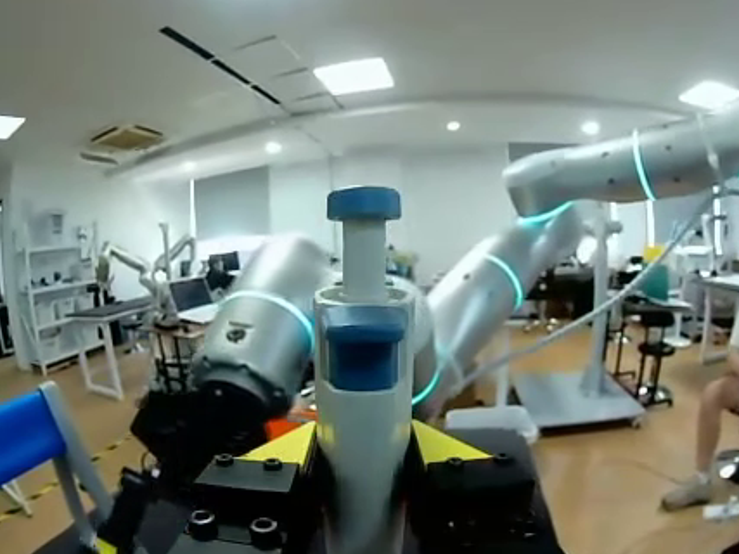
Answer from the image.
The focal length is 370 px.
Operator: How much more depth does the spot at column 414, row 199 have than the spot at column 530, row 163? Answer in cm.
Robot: About 468 centimetres
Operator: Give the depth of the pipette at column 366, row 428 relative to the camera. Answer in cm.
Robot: About 9 centimetres
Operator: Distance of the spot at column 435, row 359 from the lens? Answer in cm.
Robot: About 34 centimetres
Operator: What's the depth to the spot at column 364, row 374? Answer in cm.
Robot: About 9 centimetres
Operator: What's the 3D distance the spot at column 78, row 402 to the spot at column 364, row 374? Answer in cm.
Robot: About 353 centimetres
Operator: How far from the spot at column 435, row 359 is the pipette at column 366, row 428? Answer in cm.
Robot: About 26 centimetres
